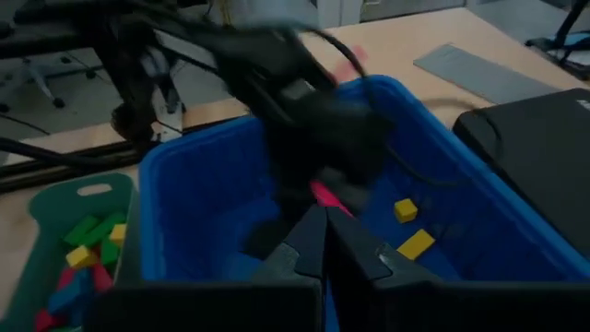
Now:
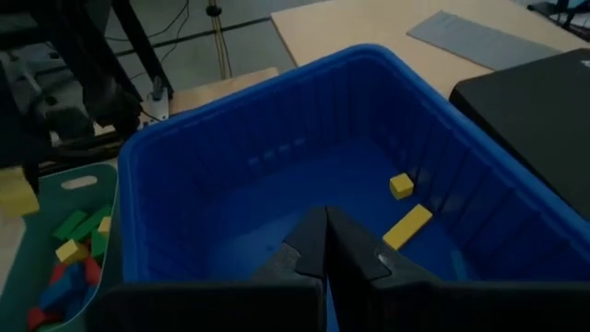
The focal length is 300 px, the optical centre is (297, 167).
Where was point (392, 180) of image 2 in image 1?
[396, 204]
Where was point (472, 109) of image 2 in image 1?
[474, 140]
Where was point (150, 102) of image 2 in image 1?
[165, 115]
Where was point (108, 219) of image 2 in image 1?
[121, 226]
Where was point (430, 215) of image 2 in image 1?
[432, 240]
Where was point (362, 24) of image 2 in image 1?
[371, 52]
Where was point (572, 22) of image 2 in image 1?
[569, 59]
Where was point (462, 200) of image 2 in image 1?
[463, 228]
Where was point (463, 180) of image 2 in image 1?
[465, 209]
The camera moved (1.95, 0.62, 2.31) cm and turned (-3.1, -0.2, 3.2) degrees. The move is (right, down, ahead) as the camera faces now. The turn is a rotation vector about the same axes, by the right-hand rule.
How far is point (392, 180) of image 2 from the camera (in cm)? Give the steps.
In image 1: (396, 204)
Lens distortion: small
With the camera's turn undone = (396, 204) rotated by (3.1, 0.2, -3.2) degrees = (398, 182)
Shift in x = 398 − 392 = 6 px, too small to triangulate
Estimated depth ≈ 53.2 cm
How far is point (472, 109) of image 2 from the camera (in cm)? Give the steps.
In image 1: (474, 140)
Lens distortion: small
With the camera's turn undone = (474, 140) rotated by (3.1, 0.2, -3.2) degrees = (474, 113)
Shift in y = 113 − 109 = 4 px, too small to triangulate
Estimated depth ≈ 61.3 cm
